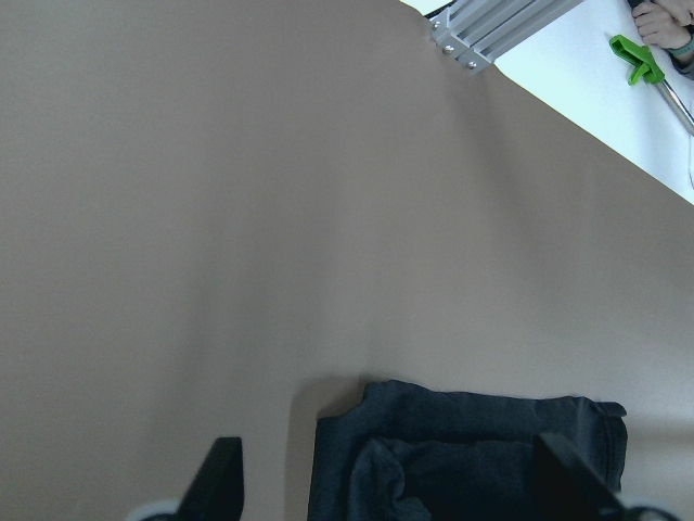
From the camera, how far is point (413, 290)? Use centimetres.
39.7 centimetres.
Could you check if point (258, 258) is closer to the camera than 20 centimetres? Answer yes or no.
No.
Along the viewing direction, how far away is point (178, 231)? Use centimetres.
30.1 centimetres.
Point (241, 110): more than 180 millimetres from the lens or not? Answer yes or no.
Yes.
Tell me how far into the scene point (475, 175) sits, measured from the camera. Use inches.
18.9 inches.
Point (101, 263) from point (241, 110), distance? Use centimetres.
14.6 centimetres.
